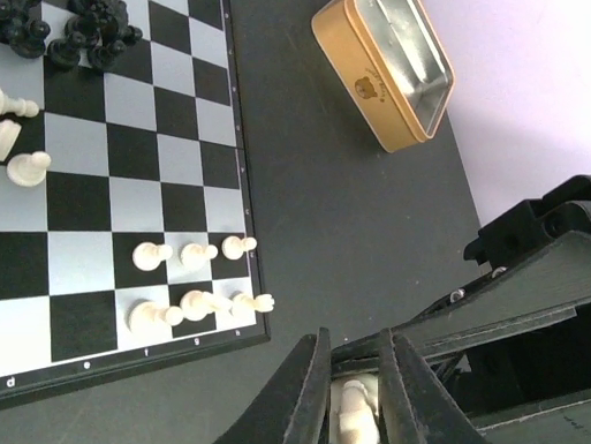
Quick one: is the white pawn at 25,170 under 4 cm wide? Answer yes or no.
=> yes
